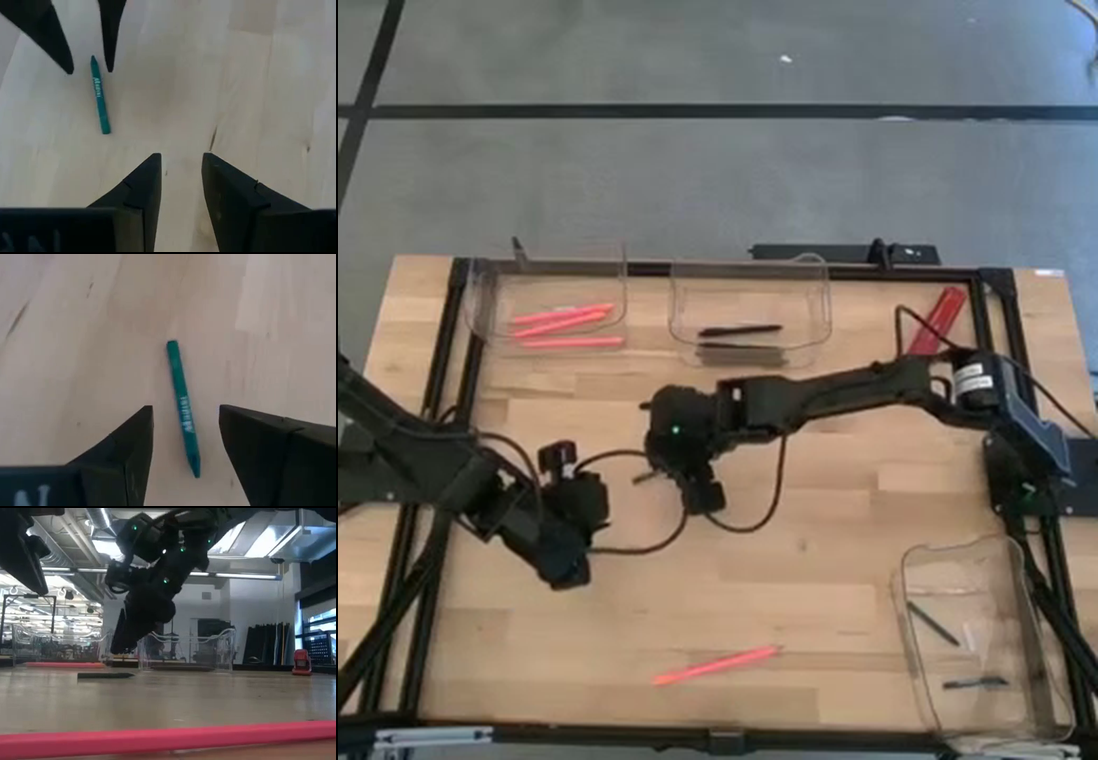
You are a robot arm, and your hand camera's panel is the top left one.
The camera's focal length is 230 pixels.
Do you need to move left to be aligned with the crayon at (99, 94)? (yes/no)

Yes

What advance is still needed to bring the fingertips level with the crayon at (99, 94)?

5.5 inches

